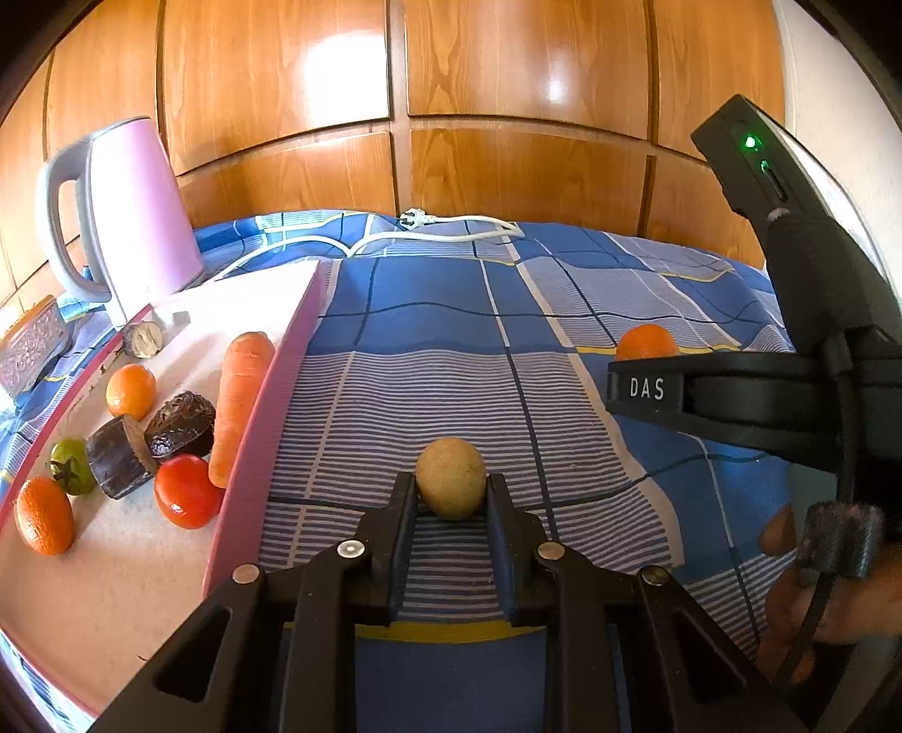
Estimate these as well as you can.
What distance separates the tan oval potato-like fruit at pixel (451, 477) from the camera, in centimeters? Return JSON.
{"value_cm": 10.9}
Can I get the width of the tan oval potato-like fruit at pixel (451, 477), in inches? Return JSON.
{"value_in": 0.9}
